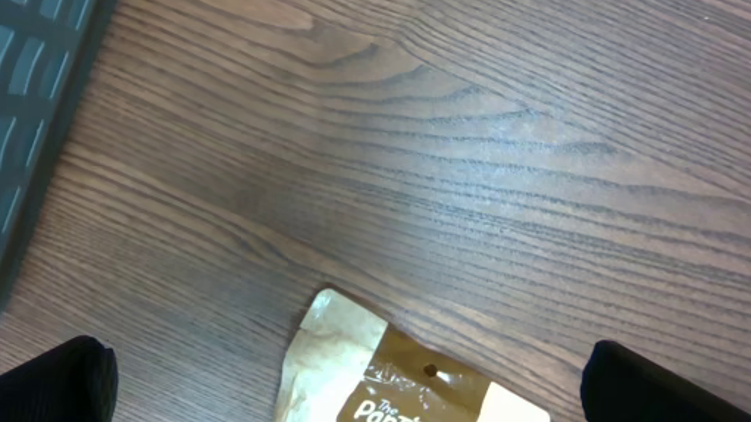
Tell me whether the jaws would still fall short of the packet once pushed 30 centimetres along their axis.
no
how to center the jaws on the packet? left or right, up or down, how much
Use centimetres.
2.5 centimetres right; 14.4 centimetres down
